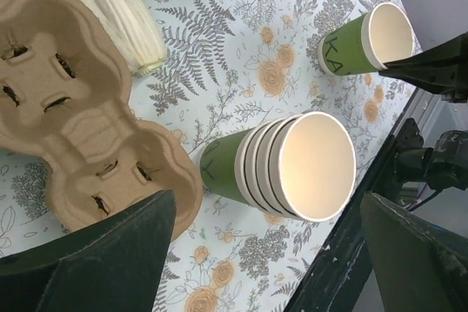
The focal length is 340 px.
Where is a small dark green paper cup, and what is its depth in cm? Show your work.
Pixel: (377, 38)
Edge pixels: (321, 67), (409, 23)
Apparent span = sqrt((409 - 321)^2 + (67 - 23)^2) = 98 px
Physical span: about 13.1 cm
Depth = focal length * physical span / apparent span = 340 * 13.1 / 98 = 45.4 cm
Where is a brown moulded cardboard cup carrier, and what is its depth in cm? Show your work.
Pixel: (66, 116)
Edge pixels: (26, 153), (131, 83)
Apparent span = sqrt((131 - 26)^2 + (153 - 83)^2) = 126 px
Physical span: about 8.7 cm
Depth = focal length * physical span / apparent span = 340 * 8.7 / 126 = 23.5 cm
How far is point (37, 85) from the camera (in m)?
0.262
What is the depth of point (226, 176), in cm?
31.5
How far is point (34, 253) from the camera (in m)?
0.080
